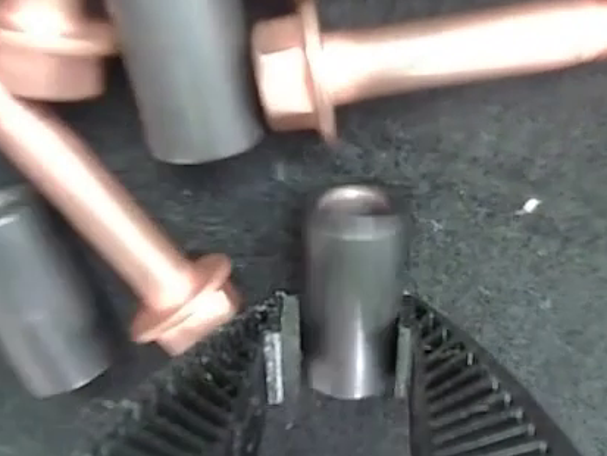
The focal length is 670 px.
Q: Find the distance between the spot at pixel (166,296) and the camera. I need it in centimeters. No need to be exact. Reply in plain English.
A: The camera is separated from the spot at pixel (166,296) by 12 cm.
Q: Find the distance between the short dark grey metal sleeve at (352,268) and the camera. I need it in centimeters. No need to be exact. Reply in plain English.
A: The camera is separated from the short dark grey metal sleeve at (352,268) by 11 cm.
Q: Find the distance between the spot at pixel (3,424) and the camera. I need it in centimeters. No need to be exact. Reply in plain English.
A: The camera is separated from the spot at pixel (3,424) by 16 cm.
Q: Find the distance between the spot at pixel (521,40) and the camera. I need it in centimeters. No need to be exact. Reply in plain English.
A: The camera is separated from the spot at pixel (521,40) by 10 cm.
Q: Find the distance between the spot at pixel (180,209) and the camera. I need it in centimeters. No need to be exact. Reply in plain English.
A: The camera is separated from the spot at pixel (180,209) by 13 cm.
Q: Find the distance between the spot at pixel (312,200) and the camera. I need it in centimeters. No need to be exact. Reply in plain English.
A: The camera is separated from the spot at pixel (312,200) by 12 cm.
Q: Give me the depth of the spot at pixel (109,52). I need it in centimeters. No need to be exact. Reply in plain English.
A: The depth of the spot at pixel (109,52) is 10 cm.
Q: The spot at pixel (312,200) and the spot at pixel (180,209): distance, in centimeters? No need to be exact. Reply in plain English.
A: In the real scene, the spot at pixel (312,200) and the spot at pixel (180,209) are separated by 3 cm, point to point.
